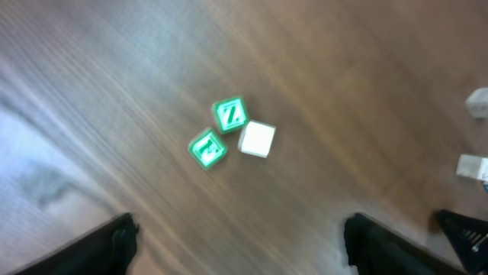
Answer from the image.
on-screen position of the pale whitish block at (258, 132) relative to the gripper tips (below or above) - above
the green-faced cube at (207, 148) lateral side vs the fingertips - left
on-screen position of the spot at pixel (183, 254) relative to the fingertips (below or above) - below
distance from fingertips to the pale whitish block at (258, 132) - 17.0 centimetres
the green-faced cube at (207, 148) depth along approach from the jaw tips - 15.0 centimetres
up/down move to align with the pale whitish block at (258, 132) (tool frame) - down: 3.7 centimetres
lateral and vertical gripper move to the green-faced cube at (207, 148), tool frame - left: 3.7 centimetres and down: 4.8 centimetres
